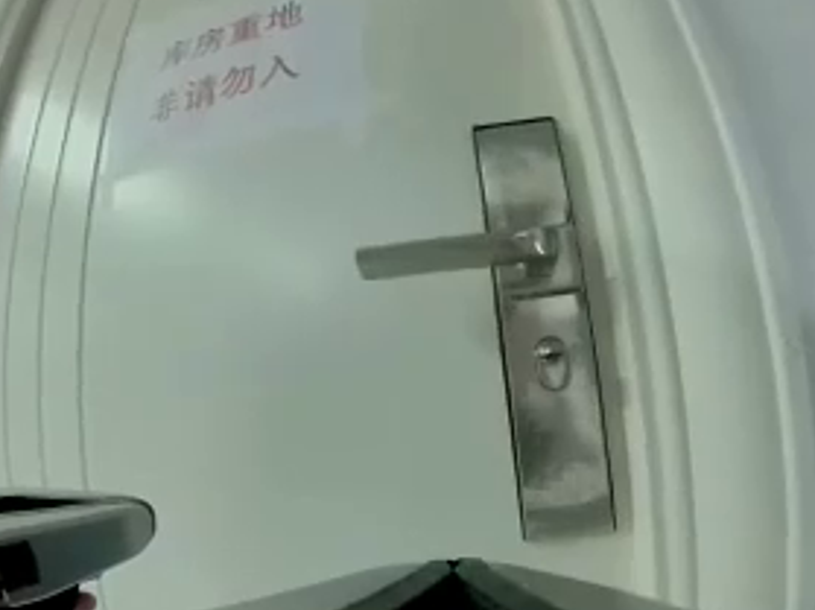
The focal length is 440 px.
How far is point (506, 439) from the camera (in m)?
0.32
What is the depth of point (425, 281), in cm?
34.5
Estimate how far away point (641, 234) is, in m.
0.29
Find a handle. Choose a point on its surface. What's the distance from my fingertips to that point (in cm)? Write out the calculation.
Where the fingertips would meet: at (426, 554), depth ≈ 10.7 cm
Handle: at (495, 249), depth ≈ 27.3 cm
Forward = object depth - fingertip depth = 27.3 - 10.7 = 16.6 cm
Right of the fingertips ≈ 3.3 cm
Down from the fingertips ≈ -11.5 cm
Distance = √(forward² + right² + down²) = √(16.6² + 3.3² + (-11.5)²) = 20.5 cm
